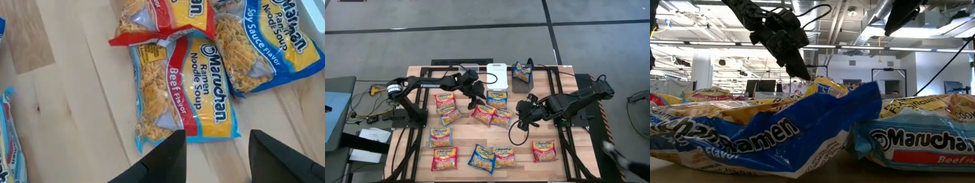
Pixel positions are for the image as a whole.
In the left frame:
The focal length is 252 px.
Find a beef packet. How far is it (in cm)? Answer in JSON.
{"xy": [185, 93], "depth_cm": 27.8}
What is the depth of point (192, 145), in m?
0.30
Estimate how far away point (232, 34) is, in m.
0.30
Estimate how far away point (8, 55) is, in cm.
30.3
